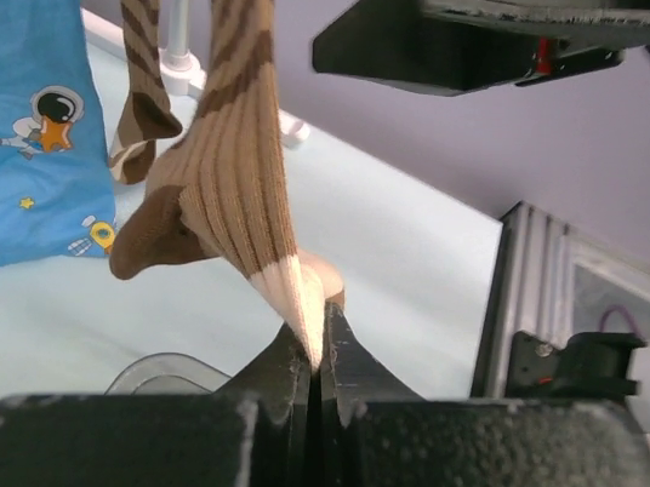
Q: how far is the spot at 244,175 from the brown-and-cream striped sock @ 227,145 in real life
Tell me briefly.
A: Straight line: 0.5 in.
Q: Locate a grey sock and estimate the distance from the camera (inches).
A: I can't tell, because I don't see any grey sock.
